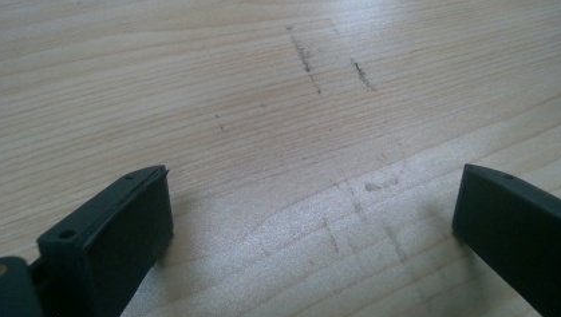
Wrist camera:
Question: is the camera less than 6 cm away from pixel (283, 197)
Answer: no

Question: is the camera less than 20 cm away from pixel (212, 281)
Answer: yes

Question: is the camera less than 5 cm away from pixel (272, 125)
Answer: no

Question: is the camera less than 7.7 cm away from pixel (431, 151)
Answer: no

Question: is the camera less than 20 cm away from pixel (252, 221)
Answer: yes

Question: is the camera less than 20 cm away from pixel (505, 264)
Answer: yes

